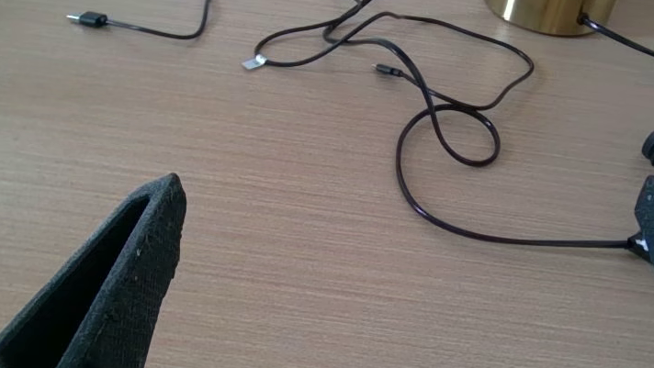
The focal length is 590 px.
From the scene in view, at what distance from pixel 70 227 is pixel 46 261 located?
0.082 feet

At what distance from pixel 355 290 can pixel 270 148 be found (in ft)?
0.406

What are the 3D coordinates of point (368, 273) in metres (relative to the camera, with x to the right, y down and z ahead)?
(0.024, 0.051, 0.333)

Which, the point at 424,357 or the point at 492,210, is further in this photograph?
the point at 492,210

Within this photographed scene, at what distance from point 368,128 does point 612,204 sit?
0.171 metres

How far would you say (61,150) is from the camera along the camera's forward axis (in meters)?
0.391

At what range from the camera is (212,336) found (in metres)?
0.301

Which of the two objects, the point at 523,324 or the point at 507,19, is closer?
the point at 523,324

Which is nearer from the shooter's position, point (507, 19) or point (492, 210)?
point (492, 210)

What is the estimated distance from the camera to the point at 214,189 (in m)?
0.373

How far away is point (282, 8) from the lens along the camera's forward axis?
0.527 meters

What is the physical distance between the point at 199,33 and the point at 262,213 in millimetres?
198

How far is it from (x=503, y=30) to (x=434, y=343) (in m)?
0.323

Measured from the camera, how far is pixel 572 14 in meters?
0.502

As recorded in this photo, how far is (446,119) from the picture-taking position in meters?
0.431

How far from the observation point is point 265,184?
14.86 inches

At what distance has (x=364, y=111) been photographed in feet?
1.422

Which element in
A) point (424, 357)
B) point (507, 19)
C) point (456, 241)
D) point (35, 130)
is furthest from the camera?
point (507, 19)

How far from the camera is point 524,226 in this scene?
364 mm

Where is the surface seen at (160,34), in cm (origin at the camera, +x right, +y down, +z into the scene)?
(-12.8, -11.6, 48.1)

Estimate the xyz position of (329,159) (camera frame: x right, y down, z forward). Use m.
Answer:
(0.003, -0.016, 0.397)

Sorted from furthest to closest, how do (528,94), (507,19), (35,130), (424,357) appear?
(507,19)
(528,94)
(35,130)
(424,357)

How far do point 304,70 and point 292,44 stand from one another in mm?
36
